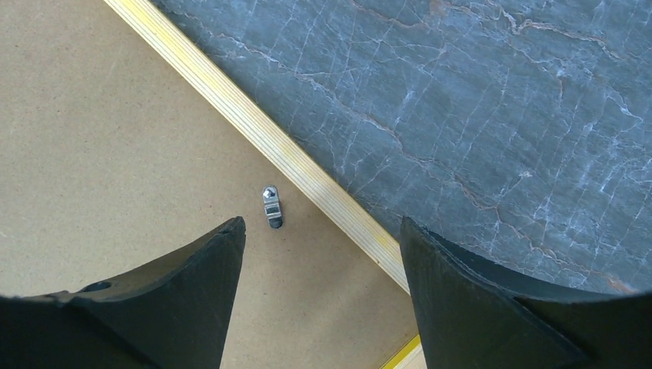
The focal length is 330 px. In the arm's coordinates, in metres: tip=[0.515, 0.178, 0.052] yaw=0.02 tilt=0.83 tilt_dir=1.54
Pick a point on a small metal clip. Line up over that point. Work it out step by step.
Small metal clip: at (270, 194)
Spot straight below the gripper: (319, 214)
Error right in the picture ≈ -0.026 m
Error up in the picture ≈ 0.012 m
Picture right, in the arm's axes = (cos(yaw), sin(yaw)) = (cos(0.02), sin(0.02)) = (1.000, 0.020)
Picture up, in the arm's axes = (-sin(yaw), cos(yaw)) = (-0.020, 1.000)
Move = error right · picture right + error up · picture up = -0.026 · (1.000, 0.020) + 0.012 · (-0.020, 1.000) = (-0.026, 0.011) m
Target = tip + move = (0.515, 0.178) + (-0.026, 0.011) = (0.489, 0.189) m
Distance to move = √((-0.026)² + 0.011²) = 0.028 m
Lined up already (within 0.02 m)? 0.028 ≥ 0.02, so no
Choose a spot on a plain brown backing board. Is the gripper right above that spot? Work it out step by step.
Plain brown backing board: at (132, 169)
Spot straight below the gripper: (319, 214)
Error right in the picture ≈ -0.100 m
Error up in the picture ≈ 0.025 m
Picture right, in the arm's axes = (cos(yaw), sin(yaw)) = (cos(0.02), sin(0.02)) = (1.000, 0.020)
Picture up, in the arm's axes = (-sin(yaw), cos(yaw)) = (-0.020, 1.000)
Move = error right · picture right + error up · picture up = -0.100 · (1.000, 0.020) + 0.025 · (-0.020, 1.000) = (-0.101, 0.023) m
Target = tip + move = (0.515, 0.178) + (-0.101, 0.023) = (0.414, 0.201) m
Distance to move = √((-0.101)² + 0.023²) = 0.104 m
Lined up (within 0.02 m)? 0.104 ≥ 0.02, so no
